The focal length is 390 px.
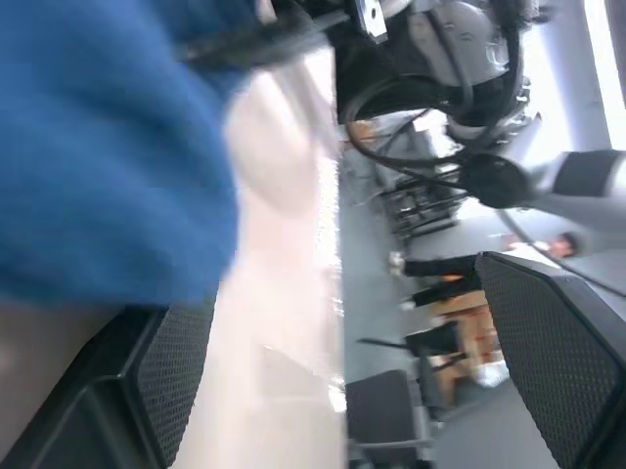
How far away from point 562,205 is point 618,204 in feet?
0.118

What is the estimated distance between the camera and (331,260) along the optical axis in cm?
20.8

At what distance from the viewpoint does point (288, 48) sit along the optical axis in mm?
137

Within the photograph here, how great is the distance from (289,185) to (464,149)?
0.607 ft

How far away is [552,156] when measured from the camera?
0.305 m

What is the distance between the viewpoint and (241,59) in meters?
0.128

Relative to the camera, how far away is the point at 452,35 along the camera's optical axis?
0.787ft

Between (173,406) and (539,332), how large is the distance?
0.070 metres

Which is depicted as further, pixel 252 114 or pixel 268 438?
pixel 252 114

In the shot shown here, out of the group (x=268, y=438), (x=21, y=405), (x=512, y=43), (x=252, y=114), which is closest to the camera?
(x=21, y=405)

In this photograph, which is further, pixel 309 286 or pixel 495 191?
pixel 495 191

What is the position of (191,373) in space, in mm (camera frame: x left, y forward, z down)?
(23, 74, 26)

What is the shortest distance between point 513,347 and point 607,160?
284 mm

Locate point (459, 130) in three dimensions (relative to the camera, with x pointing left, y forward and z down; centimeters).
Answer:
(-11.6, 30.0, -8.4)

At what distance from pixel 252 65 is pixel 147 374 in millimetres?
111

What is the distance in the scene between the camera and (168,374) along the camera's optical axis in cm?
6.6

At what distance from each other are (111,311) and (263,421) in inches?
2.55

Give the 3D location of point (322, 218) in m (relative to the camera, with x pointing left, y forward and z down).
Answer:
(-0.006, 0.214, -0.011)

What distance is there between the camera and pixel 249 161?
0.155 m

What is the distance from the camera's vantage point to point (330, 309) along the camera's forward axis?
187mm

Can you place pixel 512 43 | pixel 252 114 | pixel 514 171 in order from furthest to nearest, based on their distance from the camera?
pixel 514 171 > pixel 512 43 > pixel 252 114

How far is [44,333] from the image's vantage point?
0.065m

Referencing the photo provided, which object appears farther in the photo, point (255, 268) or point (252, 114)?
point (252, 114)
